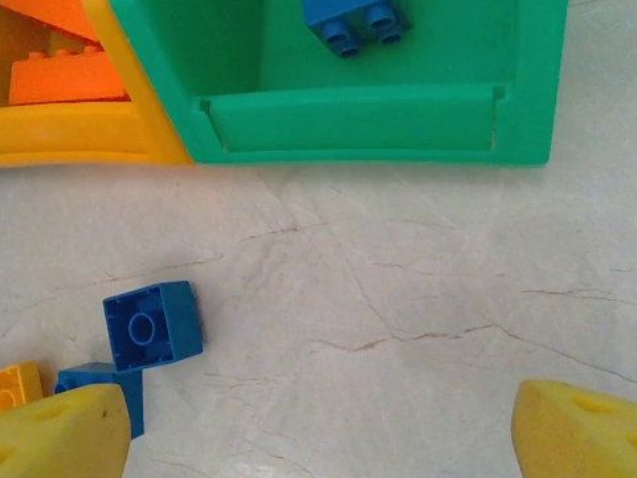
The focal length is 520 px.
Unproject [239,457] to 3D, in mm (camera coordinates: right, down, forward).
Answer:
(-33, 91, 220)

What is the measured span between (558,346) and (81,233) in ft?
0.704

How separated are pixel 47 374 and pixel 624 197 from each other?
0.265 metres

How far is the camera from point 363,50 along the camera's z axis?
19.6 cm

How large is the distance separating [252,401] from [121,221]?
0.104 meters

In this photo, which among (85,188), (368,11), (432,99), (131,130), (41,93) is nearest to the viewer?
(432,99)

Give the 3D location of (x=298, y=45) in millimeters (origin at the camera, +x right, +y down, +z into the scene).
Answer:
(-8, -78, 206)

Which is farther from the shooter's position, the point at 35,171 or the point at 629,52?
the point at 35,171

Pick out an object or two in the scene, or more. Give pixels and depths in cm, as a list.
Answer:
- green container (356, 119): 15.8 cm

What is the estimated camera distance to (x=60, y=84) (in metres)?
0.209

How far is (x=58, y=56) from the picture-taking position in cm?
21.1

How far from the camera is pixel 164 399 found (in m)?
0.234

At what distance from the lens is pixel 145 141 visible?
190 millimetres

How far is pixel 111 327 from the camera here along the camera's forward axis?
216mm

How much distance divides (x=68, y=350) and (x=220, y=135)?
150mm

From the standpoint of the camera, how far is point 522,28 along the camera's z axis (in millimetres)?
119

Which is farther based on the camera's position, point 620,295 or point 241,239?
point 241,239

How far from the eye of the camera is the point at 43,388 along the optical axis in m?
0.261
